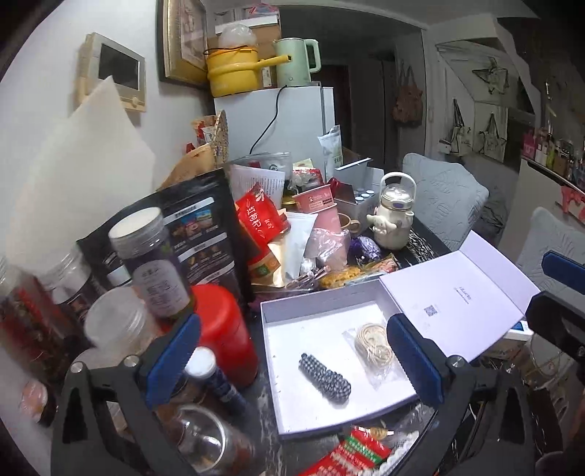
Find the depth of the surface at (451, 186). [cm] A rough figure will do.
58cm from the camera.
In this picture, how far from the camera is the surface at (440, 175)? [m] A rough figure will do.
0.64m or so.
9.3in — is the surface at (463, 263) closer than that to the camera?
No.
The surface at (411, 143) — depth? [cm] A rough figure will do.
Maybe 187cm.
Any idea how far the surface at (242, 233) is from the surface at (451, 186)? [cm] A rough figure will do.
It comes to 67cm.
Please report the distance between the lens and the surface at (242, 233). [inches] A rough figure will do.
Depth: 13in.
